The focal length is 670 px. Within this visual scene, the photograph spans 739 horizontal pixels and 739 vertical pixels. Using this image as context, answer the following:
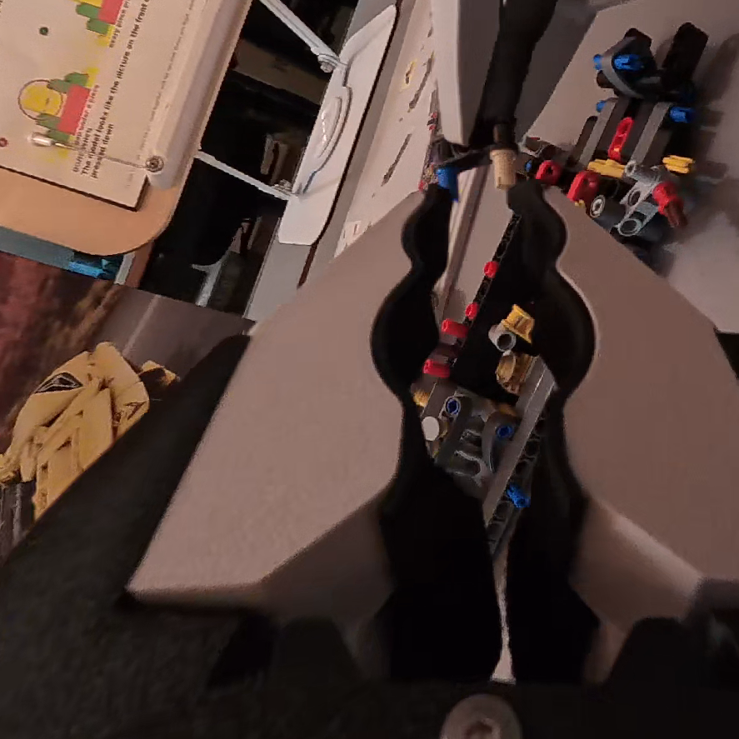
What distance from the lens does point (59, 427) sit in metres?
0.489

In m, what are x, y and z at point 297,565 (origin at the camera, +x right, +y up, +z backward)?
(-0.006, -0.018, -0.071)

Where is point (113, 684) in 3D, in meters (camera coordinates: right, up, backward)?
(-0.020, -0.025, -0.066)

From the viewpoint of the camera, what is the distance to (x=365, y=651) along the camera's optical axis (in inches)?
8.13

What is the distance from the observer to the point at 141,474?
8.3cm

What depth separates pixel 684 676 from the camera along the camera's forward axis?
57 mm

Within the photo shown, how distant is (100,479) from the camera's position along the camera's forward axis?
0.083 meters

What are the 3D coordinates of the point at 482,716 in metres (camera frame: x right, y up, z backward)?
(0.010, -0.026, -0.056)

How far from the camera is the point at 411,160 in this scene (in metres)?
0.415

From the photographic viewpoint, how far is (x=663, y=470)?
73 millimetres

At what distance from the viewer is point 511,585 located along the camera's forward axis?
22.8 cm

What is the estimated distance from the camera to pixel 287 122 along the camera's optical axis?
205.2 centimetres
